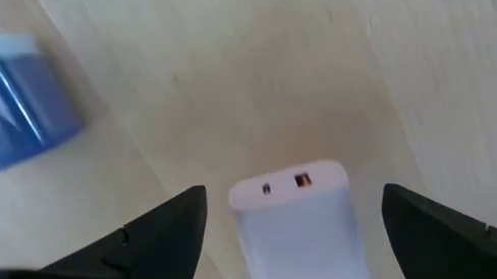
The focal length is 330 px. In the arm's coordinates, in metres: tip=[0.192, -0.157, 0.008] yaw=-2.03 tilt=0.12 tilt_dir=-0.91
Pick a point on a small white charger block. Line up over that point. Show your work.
Small white charger block: at (298, 232)
Spot straight below the gripper: (299, 200)
Gap right in the image ≈ -0.001 m
Gap up in the image ≈ -0.009 m
Image right, in the arm's axes = (cos(yaw), sin(yaw)) = (cos(-2.03), sin(-2.03)) = (-0.443, -0.896)
Image up, in the arm's axes = (-sin(yaw), cos(yaw)) = (0.896, -0.443)
Move = gap right * image right + gap up * image up = -0.001 * (-0.443, -0.896) + (-0.009) * (0.896, -0.443) = (-0.008, 0.005) m
New position = tip + move = (0.192, -0.157) + (-0.008, 0.005) = (0.184, -0.152) m
Length of the move = sqrt((-0.008)^2 + 0.005^2) = 0.009 m
Lined up before the move (within 0.02 m)? 0.009 < 0.02, so yes
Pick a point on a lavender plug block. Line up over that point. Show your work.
Lavender plug block: at (4, 105)
Spot straight below the gripper: (299, 200)
Gap right in the image ≈ -0.085 m
Gap up in the image ≈ 0.033 m
Image right, in the arm's axes = (cos(yaw), sin(yaw)) = (cos(-2.03), sin(-2.03)) = (-0.443, -0.896)
Image up, in the arm's axes = (-sin(yaw), cos(yaw)) = (0.896, -0.443)
Move = gap right * image right + gap up * image up = -0.085 * (-0.443, -0.896) + 0.033 * (0.896, -0.443) = (0.067, 0.062) m
New position = tip + move = (0.192, -0.157) + (0.067, 0.062) = (0.259, -0.095) m
Length of the move = sqrt(0.067^2 + 0.062^2) = 0.091 m
Lined up before the move (within 0.02 m)? 0.091 >= 0.02, so no
